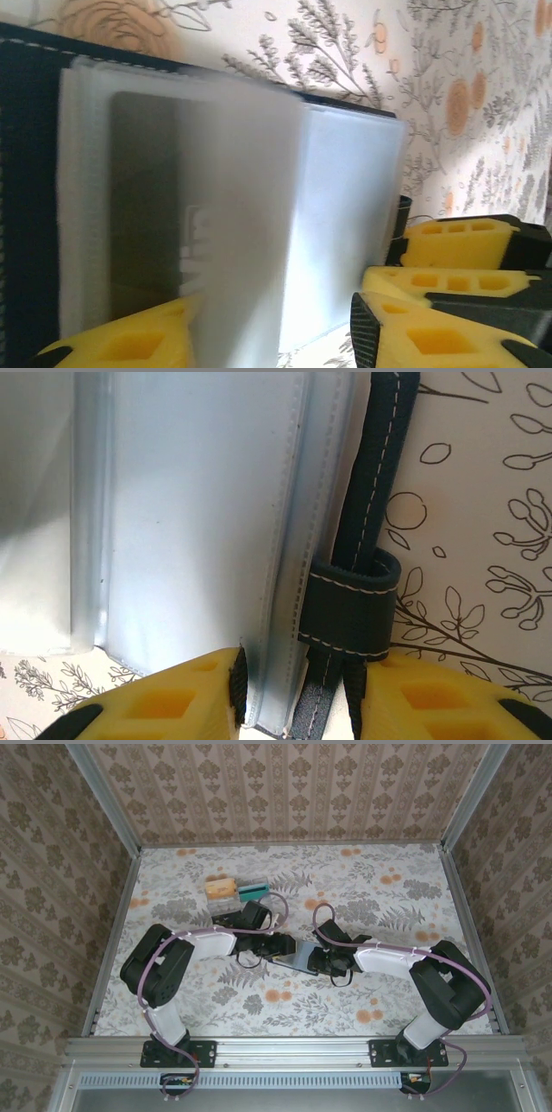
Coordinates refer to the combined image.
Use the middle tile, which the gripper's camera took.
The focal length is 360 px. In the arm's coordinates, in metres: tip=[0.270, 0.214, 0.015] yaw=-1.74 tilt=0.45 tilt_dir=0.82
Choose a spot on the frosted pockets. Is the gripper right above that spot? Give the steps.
Frosted pockets: at (200, 491)
Where the gripper would land: (297, 662)
Offset right in the picture: about -0.022 m
Offset up in the picture: about 0.045 m
Picture right, in the arm's axes = (cos(yaw), sin(yaw)) = (cos(-1.74), sin(-1.74)) = (-0.168, -0.986)
Picture up, in the arm's axes = (-sin(yaw), cos(yaw)) = (0.986, -0.168)
Move = offset right * picture right + offset up * picture up = -0.022 * (-0.168, -0.986) + 0.045 * (0.986, -0.168) = (0.048, 0.014) m
New position = tip + move = (0.270, 0.214) + (0.048, 0.014) = (0.318, 0.228) m
Length of the move = sqrt(0.048^2 + 0.014^2) = 0.050 m
Lined up (within 0.02 m)? 0.050 >= 0.02, so no
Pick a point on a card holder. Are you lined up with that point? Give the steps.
Card holder: at (381, 445)
Where the gripper would land: (297, 662)
Offset right in the picture: about 0.020 m
Offset up in the picture: about 0.055 m
Picture right, in the arm's axes = (cos(yaw), sin(yaw)) = (cos(-1.74), sin(-1.74)) = (-0.168, -0.986)
Picture up, in the arm's axes = (-sin(yaw), cos(yaw)) = (0.986, -0.168)
Move = offset right * picture right + offset up * picture up = 0.020 * (-0.168, -0.986) + 0.055 * (0.986, -0.168) = (0.051, -0.029) m
New position = tip + move = (0.270, 0.214) + (0.051, -0.029) = (0.321, 0.185) m
Length of the move = sqrt(0.051^2 + (-0.029)^2) = 0.059 m
Lined up (within 0.02 m)? 0.059 >= 0.02, so no
